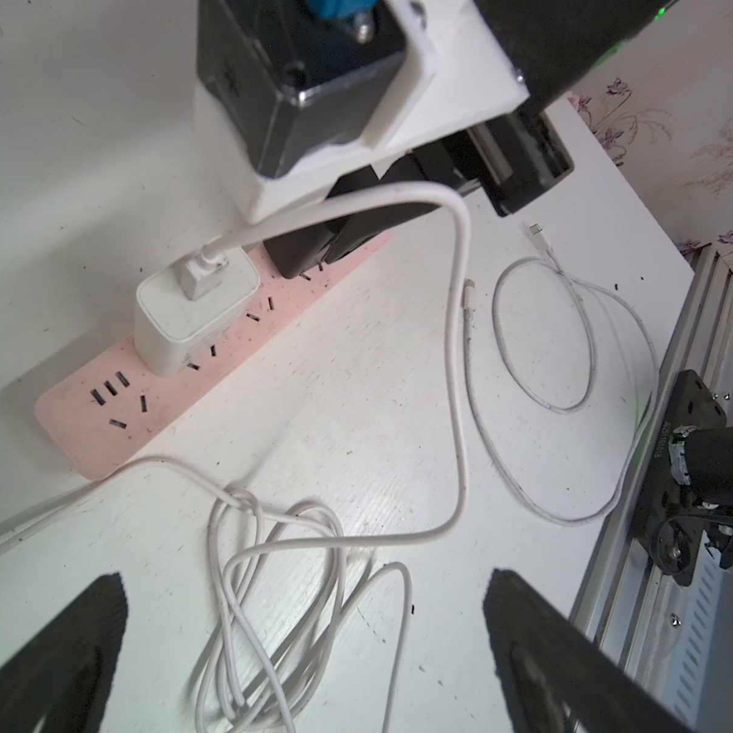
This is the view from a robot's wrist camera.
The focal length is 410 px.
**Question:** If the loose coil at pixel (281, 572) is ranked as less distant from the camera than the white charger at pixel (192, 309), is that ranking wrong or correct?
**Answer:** wrong

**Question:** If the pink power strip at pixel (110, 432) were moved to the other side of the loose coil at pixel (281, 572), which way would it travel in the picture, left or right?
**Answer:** right

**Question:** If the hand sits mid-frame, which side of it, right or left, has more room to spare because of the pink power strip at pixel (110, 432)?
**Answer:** right

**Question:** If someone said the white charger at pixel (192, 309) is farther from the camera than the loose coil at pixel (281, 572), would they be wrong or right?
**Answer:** wrong

